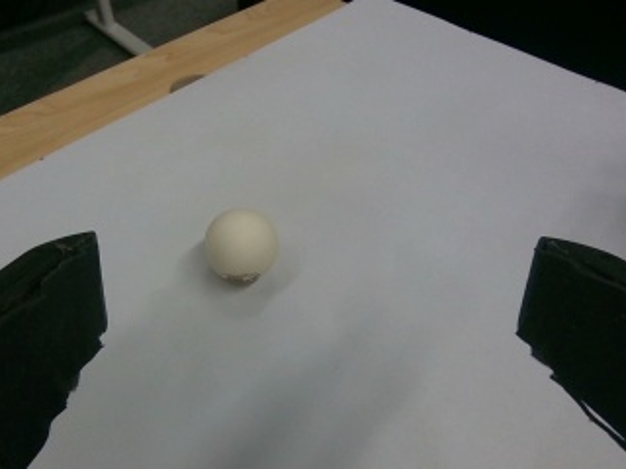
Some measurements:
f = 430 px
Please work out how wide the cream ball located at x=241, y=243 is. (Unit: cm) 3.8 cm
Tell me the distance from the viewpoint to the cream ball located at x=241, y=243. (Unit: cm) 21.7 cm
